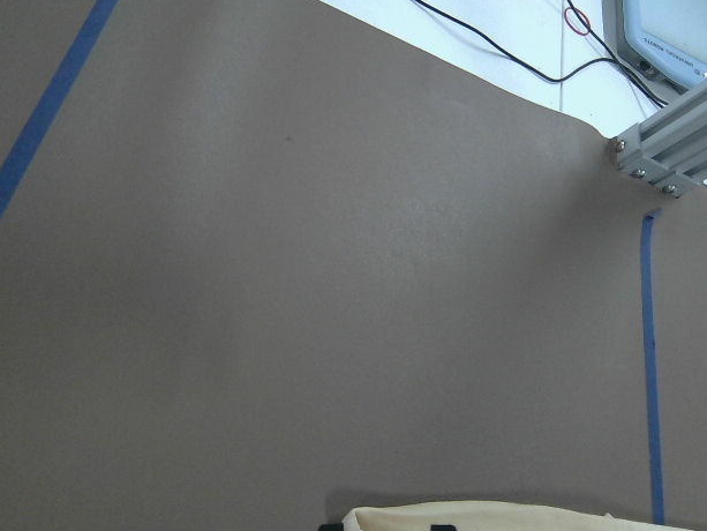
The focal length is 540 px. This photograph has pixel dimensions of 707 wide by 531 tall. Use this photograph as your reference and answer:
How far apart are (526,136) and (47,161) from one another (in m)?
0.313

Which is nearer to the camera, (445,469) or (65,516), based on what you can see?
(65,516)

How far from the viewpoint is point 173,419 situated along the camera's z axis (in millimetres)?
242

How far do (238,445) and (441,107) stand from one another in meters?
0.258

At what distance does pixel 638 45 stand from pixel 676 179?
0.323m

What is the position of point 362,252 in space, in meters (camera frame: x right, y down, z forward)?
(0.005, -0.008, 0.311)

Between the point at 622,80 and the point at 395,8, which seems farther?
the point at 622,80

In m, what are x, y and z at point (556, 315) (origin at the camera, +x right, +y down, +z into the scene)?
(0.132, 0.033, 0.350)

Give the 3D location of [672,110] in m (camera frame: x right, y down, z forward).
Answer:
(0.228, -0.111, 0.382)

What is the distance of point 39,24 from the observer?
0.283 metres

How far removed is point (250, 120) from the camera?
0.313 metres

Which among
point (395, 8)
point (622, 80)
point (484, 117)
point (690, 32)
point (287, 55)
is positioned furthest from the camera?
point (690, 32)

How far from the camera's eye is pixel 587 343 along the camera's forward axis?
1.155 ft

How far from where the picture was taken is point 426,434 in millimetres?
286

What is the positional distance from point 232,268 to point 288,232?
39 mm

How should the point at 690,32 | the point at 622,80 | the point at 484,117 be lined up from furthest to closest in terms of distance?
the point at 690,32 > the point at 622,80 > the point at 484,117

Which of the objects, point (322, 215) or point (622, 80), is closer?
point (322, 215)

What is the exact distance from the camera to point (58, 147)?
26.5 centimetres

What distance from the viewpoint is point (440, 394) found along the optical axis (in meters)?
0.298

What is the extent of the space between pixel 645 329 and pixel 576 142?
14.9 cm

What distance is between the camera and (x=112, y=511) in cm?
22.1

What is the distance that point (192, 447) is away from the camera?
0.241m

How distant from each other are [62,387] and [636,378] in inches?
13.35
